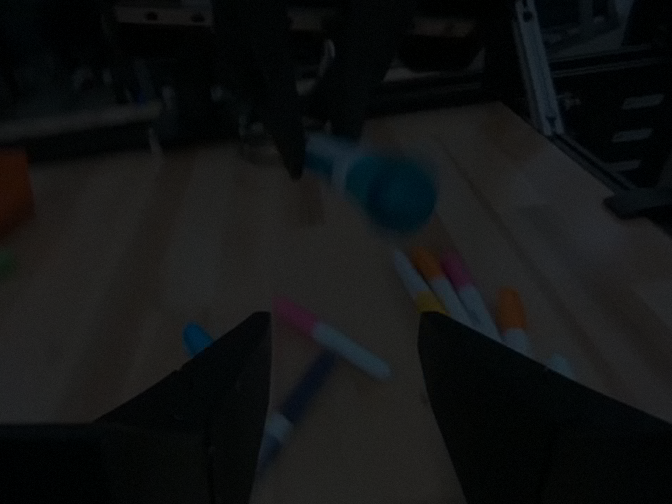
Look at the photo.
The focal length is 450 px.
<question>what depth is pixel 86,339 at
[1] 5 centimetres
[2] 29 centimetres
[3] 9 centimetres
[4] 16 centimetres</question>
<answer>[2]</answer>
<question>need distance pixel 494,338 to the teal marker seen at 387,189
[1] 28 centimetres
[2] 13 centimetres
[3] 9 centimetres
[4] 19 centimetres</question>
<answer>[4]</answer>
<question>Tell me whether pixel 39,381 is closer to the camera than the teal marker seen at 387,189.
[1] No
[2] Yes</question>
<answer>[1]</answer>
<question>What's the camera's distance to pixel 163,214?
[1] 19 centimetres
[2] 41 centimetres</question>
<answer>[2]</answer>
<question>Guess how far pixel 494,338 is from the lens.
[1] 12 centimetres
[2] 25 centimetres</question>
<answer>[2]</answer>
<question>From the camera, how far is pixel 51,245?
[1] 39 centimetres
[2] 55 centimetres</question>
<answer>[1]</answer>
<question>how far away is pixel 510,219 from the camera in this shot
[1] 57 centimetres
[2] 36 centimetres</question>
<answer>[2]</answer>
